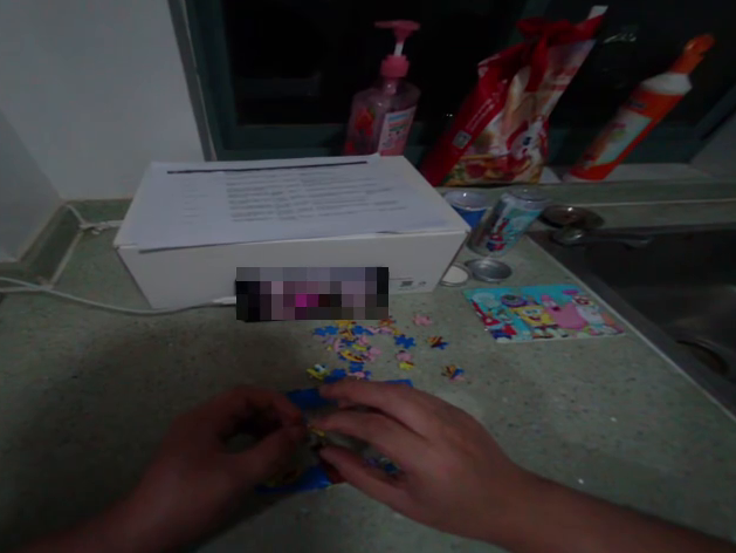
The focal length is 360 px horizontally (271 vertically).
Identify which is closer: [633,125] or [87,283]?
[87,283]

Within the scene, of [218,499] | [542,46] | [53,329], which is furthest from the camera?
[542,46]

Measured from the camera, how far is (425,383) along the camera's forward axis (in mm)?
363

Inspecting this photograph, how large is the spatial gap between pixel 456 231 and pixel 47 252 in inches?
19.33

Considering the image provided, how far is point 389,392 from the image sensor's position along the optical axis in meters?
0.231

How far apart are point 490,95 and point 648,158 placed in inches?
19.17

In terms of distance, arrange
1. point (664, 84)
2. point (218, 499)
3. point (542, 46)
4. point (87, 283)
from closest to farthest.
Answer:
point (218, 499), point (87, 283), point (542, 46), point (664, 84)

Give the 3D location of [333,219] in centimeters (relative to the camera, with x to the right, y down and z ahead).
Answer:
(-3.8, -7.6, 37.4)

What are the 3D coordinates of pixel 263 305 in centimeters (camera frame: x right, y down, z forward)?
(-11.6, 4.3, 38.5)

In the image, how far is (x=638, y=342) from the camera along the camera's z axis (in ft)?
1.504

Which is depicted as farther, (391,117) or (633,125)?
(633,125)

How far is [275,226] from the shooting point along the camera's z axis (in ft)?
1.159

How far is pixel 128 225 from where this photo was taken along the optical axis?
318 millimetres

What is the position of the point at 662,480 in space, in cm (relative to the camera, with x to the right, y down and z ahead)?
(23.0, 21.6, 32.8)

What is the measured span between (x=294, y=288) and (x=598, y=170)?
23.83 inches

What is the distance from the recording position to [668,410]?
1.271ft

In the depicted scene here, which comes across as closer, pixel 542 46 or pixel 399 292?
pixel 399 292

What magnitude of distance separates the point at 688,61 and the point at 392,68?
1.285ft

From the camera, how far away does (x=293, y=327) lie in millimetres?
396

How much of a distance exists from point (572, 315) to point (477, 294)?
0.108m

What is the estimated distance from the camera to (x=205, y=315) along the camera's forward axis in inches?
15.35

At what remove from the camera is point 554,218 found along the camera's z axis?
2.207 ft

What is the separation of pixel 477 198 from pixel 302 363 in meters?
0.327
